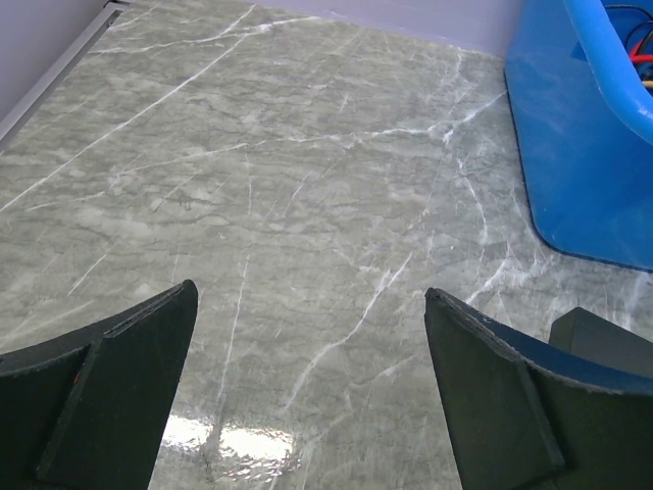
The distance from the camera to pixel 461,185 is 31.6 centimeters.
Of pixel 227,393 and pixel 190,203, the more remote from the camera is pixel 190,203.
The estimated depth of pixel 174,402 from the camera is 20.3 centimeters.
